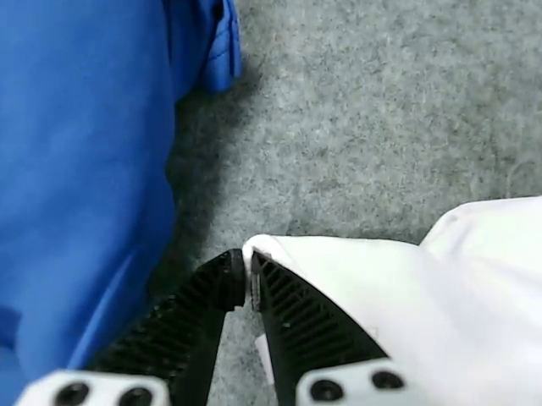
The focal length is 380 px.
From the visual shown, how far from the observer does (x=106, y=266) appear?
0.345 ft

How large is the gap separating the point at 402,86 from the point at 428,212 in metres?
0.05

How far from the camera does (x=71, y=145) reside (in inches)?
3.88

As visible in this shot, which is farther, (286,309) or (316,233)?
(316,233)

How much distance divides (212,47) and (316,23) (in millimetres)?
48

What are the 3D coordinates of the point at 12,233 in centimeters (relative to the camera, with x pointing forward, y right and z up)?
(10.6, -6.8, -1.0)

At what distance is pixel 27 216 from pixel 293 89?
0.10 meters

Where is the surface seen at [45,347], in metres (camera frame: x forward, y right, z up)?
(0.108, -0.060, -0.042)

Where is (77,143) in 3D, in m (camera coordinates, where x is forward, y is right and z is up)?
(0.099, -0.047, 0.014)

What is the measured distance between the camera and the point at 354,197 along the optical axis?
0.14 meters

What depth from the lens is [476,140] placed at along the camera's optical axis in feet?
0.46

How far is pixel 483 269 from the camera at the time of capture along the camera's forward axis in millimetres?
128

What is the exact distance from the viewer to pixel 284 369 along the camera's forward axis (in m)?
0.08

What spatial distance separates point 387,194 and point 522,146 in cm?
5.2

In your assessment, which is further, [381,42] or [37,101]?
[381,42]

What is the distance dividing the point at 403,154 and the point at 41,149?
117 millimetres

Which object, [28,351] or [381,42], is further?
[381,42]

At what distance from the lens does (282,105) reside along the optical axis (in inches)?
5.78

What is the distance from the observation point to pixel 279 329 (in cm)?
9.3

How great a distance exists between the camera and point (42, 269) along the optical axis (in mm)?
106

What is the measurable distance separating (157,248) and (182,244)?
0.02 metres
